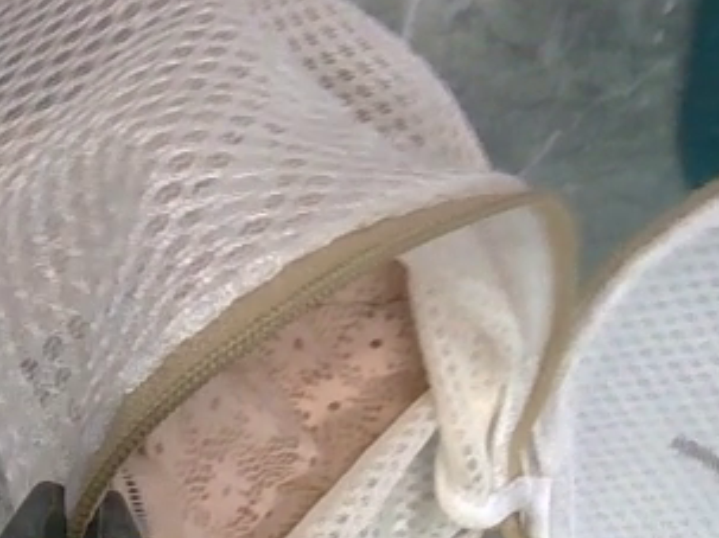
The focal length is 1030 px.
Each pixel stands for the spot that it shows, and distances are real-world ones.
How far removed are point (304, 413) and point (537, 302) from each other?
58 millimetres

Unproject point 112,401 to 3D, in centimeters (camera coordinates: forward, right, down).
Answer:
(12.8, -3.1, 1.7)

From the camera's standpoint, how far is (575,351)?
9.83 inches

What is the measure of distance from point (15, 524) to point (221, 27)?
9.1cm

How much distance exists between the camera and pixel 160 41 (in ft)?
0.543

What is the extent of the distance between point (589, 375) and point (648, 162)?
0.677 ft

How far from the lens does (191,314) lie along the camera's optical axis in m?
0.131

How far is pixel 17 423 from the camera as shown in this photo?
13.8 cm

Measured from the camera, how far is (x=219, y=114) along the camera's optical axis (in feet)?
0.511

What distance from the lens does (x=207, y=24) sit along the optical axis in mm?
169

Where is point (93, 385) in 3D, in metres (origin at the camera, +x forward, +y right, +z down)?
(0.132, -0.035, 0.015)

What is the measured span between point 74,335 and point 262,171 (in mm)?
35

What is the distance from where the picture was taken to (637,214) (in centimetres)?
44.6

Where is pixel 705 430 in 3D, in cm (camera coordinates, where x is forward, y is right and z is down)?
(28.5, 8.7, 4.2)

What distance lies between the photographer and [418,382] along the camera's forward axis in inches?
8.83

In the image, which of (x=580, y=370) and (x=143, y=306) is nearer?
(x=143, y=306)

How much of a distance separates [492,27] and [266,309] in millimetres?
275

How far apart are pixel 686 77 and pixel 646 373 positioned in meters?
0.226

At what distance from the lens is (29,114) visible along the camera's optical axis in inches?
6.30
